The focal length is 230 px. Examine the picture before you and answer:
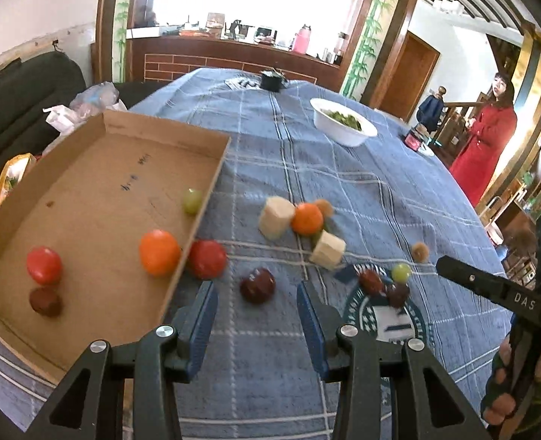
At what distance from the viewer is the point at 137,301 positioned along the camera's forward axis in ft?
0.491

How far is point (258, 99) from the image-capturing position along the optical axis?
49.2 cm

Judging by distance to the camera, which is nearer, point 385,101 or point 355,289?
point 355,289

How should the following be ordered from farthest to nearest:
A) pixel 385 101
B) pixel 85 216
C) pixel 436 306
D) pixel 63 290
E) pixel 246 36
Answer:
pixel 385 101 > pixel 246 36 > pixel 436 306 > pixel 85 216 > pixel 63 290

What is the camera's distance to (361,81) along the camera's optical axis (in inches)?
47.19

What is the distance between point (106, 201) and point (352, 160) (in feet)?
1.155

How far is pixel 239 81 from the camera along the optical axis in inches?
22.08

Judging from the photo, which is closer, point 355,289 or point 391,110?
point 355,289

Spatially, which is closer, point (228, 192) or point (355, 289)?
point (355, 289)

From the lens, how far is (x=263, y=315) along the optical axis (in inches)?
6.98

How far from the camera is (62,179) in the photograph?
0.195m

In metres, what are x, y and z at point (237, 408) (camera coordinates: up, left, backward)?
(-0.129, 0.020, -0.120)

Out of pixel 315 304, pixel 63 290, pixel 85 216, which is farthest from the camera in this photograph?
pixel 85 216

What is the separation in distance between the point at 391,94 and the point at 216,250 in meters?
5.191

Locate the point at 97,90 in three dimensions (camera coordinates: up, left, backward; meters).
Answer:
(0.592, 0.758, -0.702)

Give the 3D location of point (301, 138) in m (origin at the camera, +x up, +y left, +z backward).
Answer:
(0.136, -0.053, -0.374)

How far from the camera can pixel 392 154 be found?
0.515 m

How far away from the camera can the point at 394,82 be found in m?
3.650

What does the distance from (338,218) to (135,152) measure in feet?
0.902

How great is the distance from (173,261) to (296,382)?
0.132 meters

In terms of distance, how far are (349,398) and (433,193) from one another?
0.558 metres

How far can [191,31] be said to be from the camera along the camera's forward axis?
2.872ft

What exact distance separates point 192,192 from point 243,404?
19.1 centimetres
